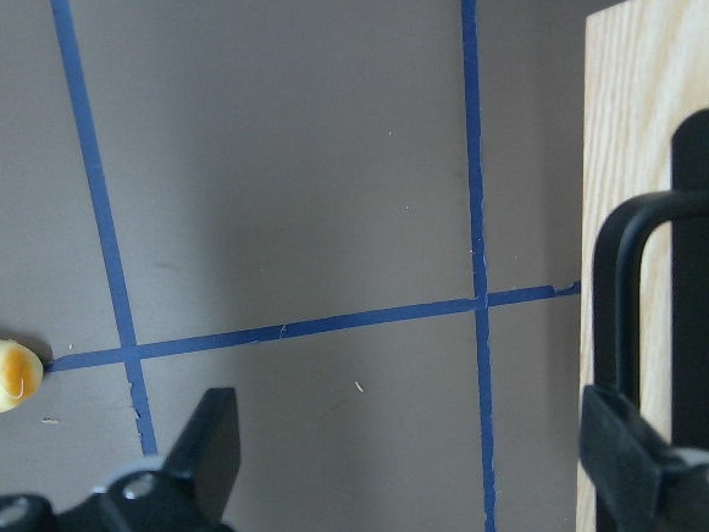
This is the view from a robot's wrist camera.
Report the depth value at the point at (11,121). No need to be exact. 33 centimetres
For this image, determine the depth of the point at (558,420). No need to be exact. 43 centimetres
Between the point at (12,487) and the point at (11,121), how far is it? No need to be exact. 24 centimetres
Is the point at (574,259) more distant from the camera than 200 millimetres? yep
